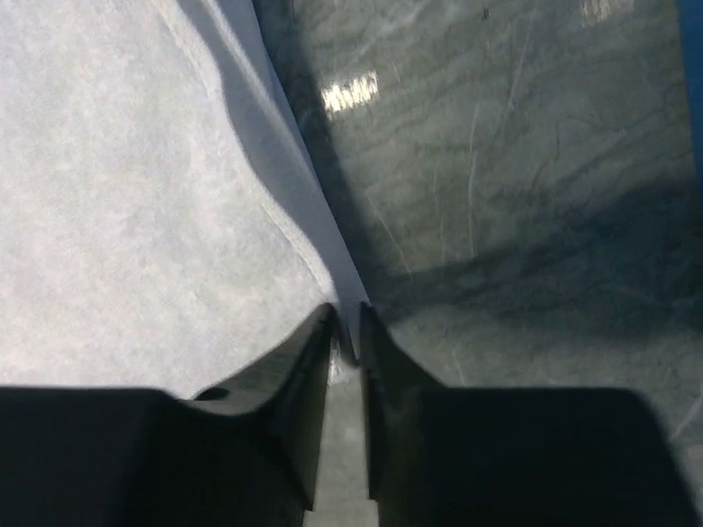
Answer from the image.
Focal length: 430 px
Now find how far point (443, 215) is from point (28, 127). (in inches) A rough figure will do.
Approximately 6in.

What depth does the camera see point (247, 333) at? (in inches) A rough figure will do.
Approximately 7in.

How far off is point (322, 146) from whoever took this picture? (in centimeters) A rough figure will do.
Approximately 15cm.

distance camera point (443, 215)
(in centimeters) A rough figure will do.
Approximately 15cm.

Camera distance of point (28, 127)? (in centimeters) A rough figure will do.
Approximately 15cm.

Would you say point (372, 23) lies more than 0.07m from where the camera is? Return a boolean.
True

